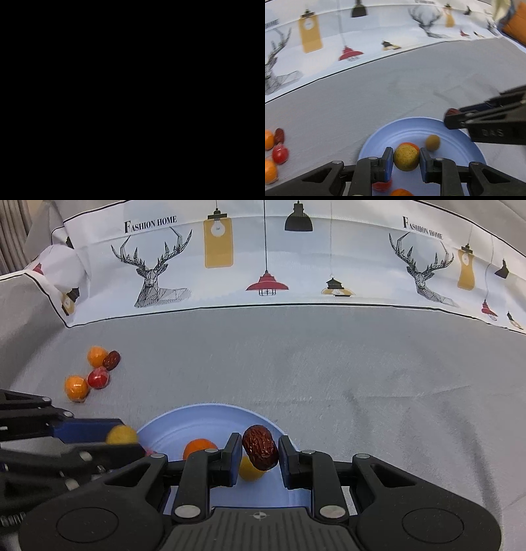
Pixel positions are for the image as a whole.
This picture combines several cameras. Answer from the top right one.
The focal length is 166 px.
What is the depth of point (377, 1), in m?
0.461
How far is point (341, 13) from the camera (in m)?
0.413
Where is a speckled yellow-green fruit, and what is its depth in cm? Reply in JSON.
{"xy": [406, 156], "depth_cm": 14.0}
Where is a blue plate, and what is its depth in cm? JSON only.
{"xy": [456, 138], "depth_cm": 27.8}
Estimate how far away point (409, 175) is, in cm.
23.4
